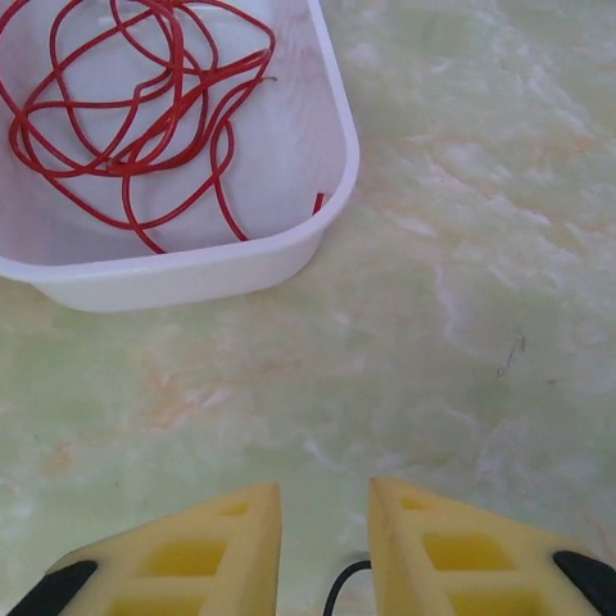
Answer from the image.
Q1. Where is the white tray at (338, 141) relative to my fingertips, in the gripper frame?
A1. Right: 0.008 metres; up: 0.047 metres; forward: 0.156 metres

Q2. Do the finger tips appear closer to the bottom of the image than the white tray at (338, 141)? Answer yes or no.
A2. Yes

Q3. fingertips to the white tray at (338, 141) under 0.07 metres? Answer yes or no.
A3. No

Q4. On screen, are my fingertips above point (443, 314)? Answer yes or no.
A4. No

